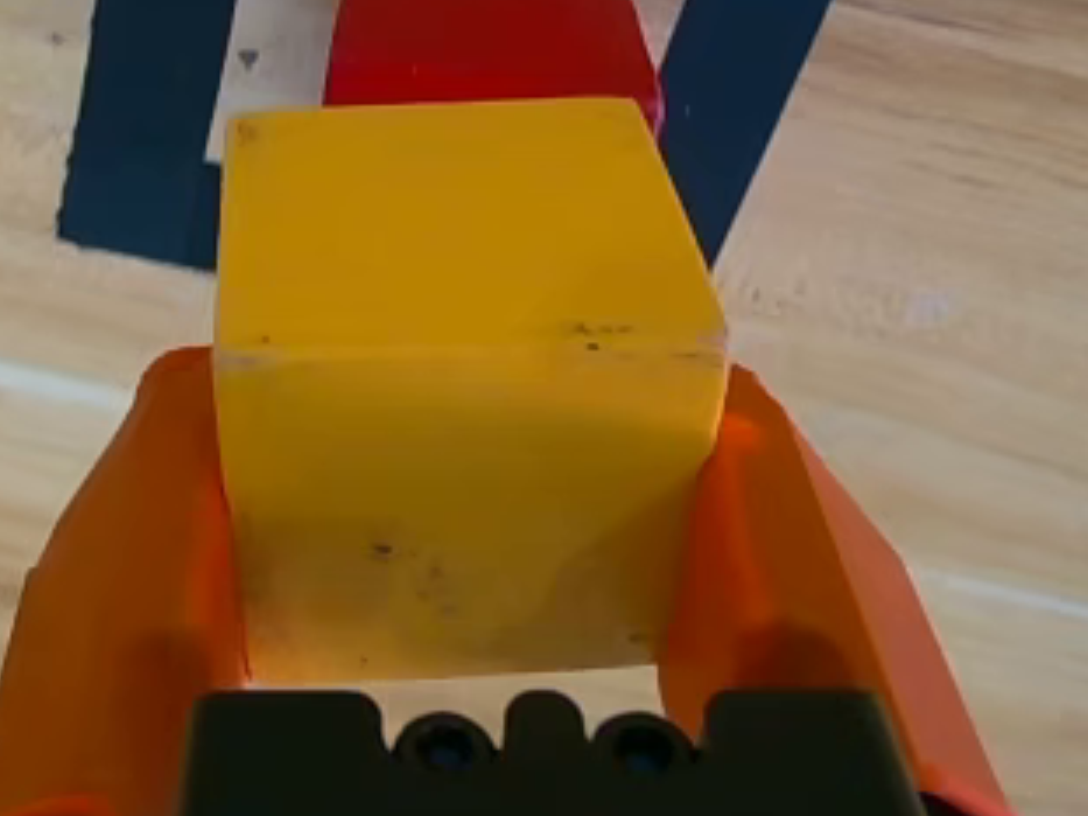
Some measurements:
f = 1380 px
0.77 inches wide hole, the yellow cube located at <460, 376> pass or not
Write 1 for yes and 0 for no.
0
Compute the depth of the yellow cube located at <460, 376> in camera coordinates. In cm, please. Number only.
11.2
